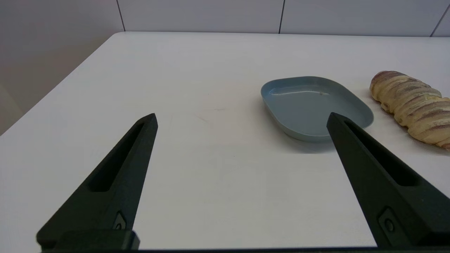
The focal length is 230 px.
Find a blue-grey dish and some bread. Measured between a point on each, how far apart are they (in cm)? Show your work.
Blue-grey dish: at (302, 98), depth ≈ 35.0 cm
Bread: at (416, 104), depth ≈ 28.8 cm
Offset in the image plane ≈ 12.8 cm
Depth offset = 35.0 - 28.8 = 6.2 cm
Total distance = sqrt(offset in the image plane^2 + depth offset^2) = sqrt(12.8^2 + 6.2^2) = 14.2 cm
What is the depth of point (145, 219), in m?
0.205
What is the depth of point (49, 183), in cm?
23.2
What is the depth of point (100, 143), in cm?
27.7
